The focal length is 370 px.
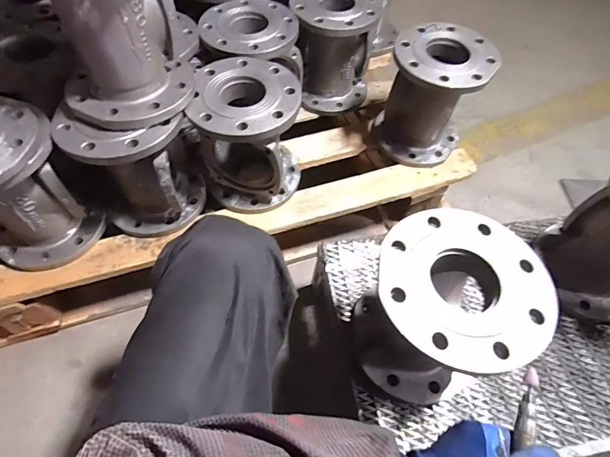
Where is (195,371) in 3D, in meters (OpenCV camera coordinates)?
(-0.104, 0.135, 0.346)

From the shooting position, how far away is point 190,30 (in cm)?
70.8

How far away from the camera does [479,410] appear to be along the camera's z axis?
54.8 cm

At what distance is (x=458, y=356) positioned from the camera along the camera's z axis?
1.210 feet

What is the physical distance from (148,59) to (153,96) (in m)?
0.05

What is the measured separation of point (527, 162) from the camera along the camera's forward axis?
3.610 feet

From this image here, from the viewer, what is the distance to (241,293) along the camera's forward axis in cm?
37.5

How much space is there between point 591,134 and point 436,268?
3.782 ft

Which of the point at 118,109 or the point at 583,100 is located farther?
the point at 583,100

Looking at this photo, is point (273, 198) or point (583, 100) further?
point (583, 100)

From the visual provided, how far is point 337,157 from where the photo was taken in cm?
84.9

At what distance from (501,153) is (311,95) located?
61.0cm

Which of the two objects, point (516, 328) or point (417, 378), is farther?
point (417, 378)

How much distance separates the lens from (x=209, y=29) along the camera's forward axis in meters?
0.71

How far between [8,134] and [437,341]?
2.024 feet

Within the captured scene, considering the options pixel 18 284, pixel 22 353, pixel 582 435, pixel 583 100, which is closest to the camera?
pixel 582 435

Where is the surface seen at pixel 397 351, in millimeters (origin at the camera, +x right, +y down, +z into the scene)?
(140, 188, 559)

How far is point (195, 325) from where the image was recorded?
35.5 cm

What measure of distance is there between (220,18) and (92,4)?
32.9 cm

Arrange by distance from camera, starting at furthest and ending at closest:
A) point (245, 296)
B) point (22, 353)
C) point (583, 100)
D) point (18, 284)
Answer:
1. point (583, 100)
2. point (22, 353)
3. point (18, 284)
4. point (245, 296)

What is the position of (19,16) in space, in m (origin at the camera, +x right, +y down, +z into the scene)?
(-0.556, -0.412, 0.714)

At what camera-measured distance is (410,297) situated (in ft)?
1.31

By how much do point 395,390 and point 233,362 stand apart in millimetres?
290
